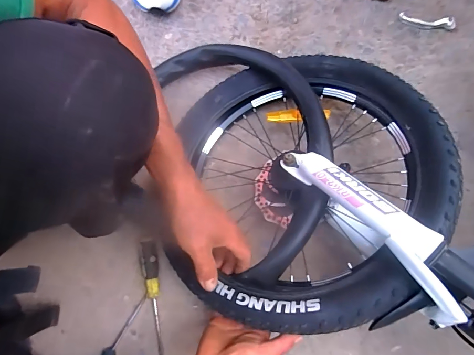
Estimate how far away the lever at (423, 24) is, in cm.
65.4
